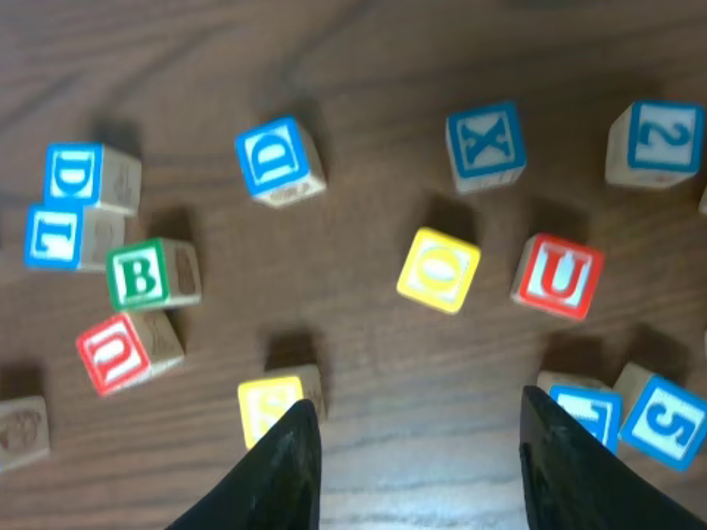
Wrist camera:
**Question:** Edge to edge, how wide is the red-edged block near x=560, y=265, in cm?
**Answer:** 3.3 centimeters, roughly.

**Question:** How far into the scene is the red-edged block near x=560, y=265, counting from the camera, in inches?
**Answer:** Around 8.1 inches.

